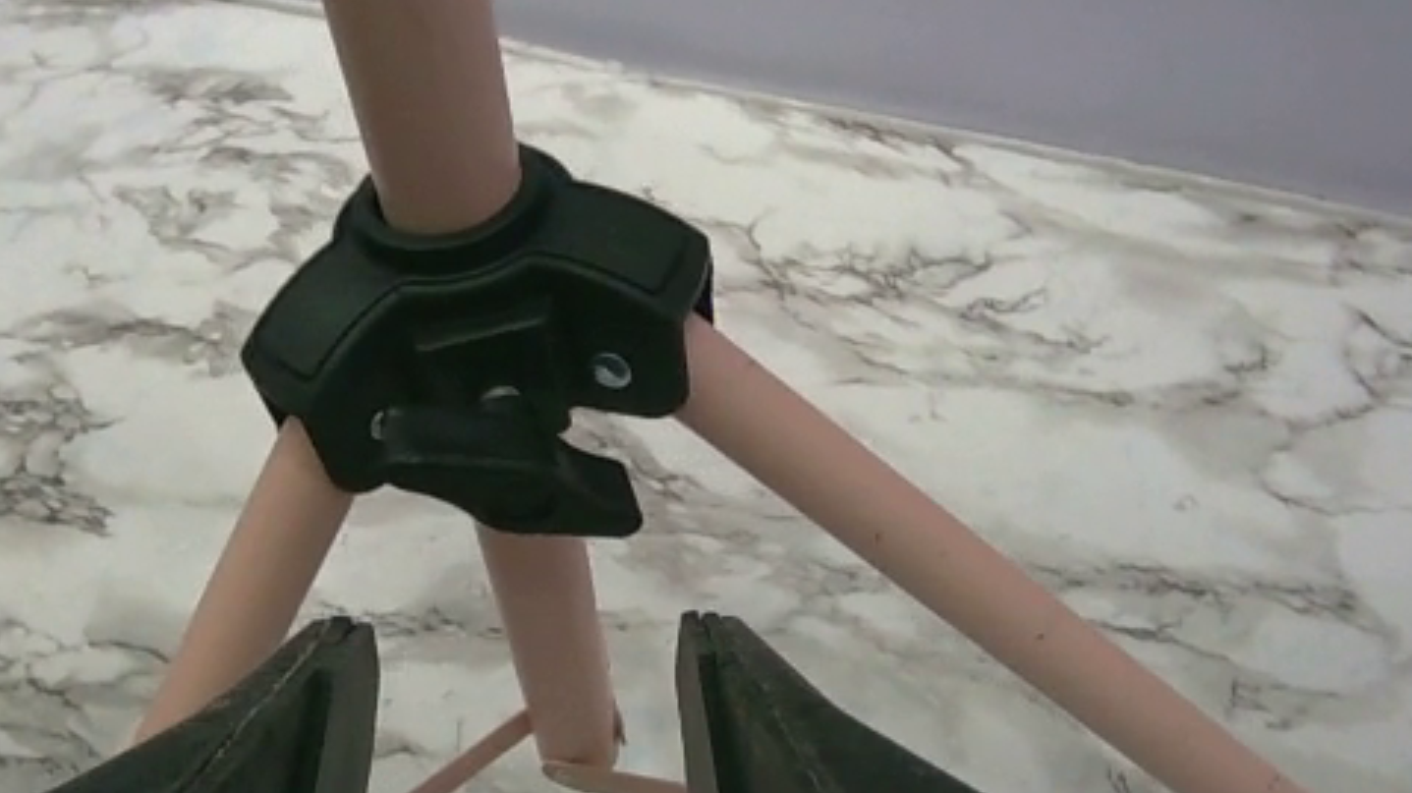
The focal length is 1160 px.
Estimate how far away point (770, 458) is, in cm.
15.6
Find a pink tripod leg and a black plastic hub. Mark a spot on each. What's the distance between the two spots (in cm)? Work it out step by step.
Pink tripod leg: pixel (741, 411), depth ≈ 15.3 cm
Black plastic hub: pixel (431, 361), depth ≈ 14.6 cm
Gap across the image ≈ 4.1 cm
Depth gap = 15.3 − 14.6 = 0.7 cm
Distance = √(gap across the image² + depth gap²) = √(4.1² + 0.7²) = 4.2 cm
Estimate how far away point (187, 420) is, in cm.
44.7
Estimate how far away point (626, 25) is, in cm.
57.2
